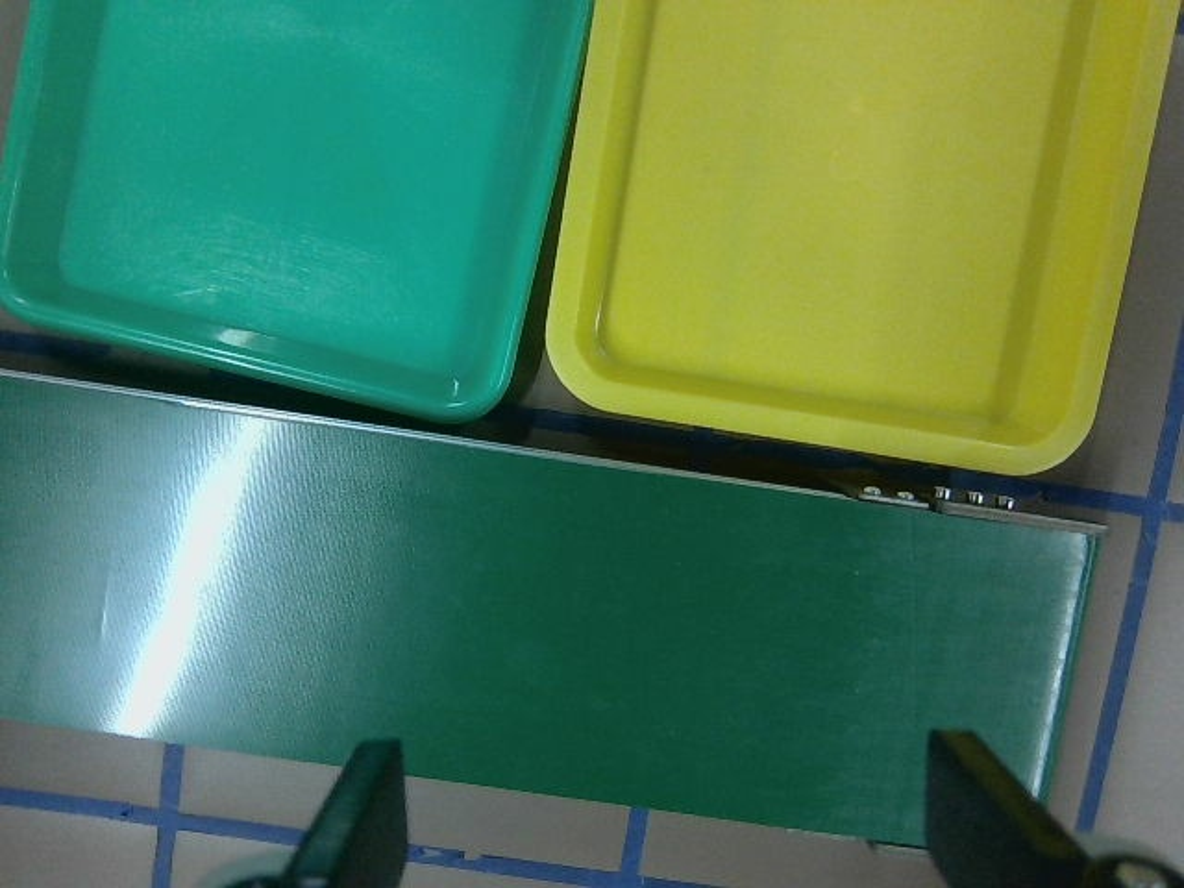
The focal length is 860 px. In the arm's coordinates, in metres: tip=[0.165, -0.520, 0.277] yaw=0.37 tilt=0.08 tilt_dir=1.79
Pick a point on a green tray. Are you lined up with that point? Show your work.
Green tray: at (293, 193)
Going straight down, the gripper lands at: (619, 564)
Error right in the picture ~ -0.155 m
Error up in the picture ~ 0.177 m
Picture right, in the arm's axes = (cos(yaw), sin(yaw)) = (cos(0.37), sin(0.37)) = (0.932, 0.362)
Picture up, in the arm's axes = (-sin(yaw), cos(yaw)) = (-0.362, 0.932)
Move = error right * picture right + error up * picture up = -0.155 * (0.932, 0.362) + 0.177 * (-0.362, 0.932) = (-0.209, 0.109) m
New position = tip + move = (0.165, -0.520) + (-0.209, 0.109) = (-0.044, -0.411) m
Distance to move = sqrt((-0.209)**2 + 0.109**2) = 0.236 m
Lined up (within 0.02 m)? 0.236 >= 0.02, so no
